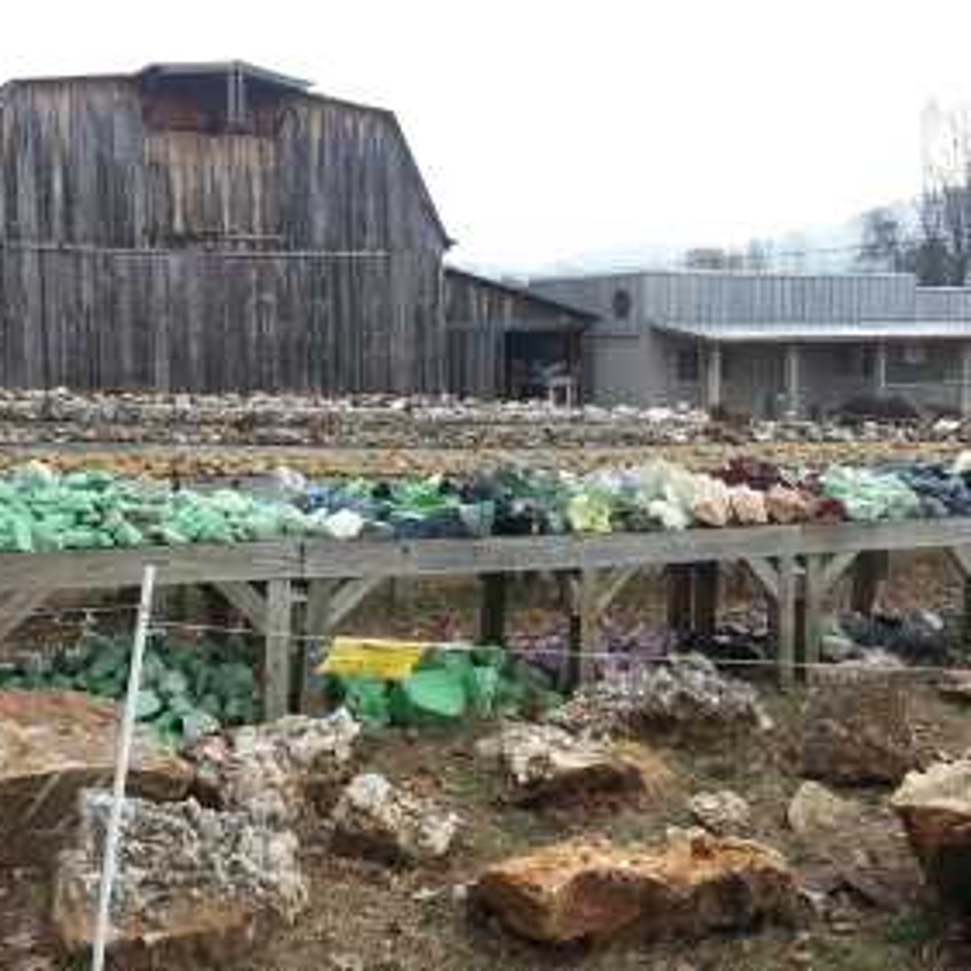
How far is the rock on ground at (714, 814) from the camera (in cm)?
843.8
